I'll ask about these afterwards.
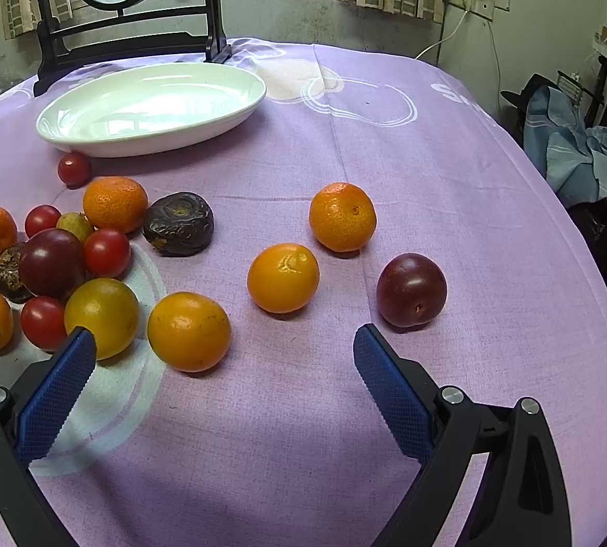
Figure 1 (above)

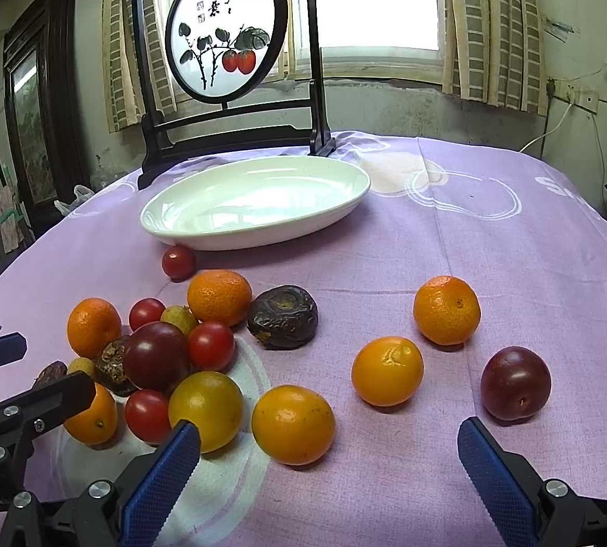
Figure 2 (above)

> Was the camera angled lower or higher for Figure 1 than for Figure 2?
lower
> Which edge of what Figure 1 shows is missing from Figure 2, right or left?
right
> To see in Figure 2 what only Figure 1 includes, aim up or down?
down
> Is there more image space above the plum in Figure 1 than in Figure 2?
no
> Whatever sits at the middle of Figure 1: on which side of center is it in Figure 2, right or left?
right
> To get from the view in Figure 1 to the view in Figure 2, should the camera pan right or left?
left
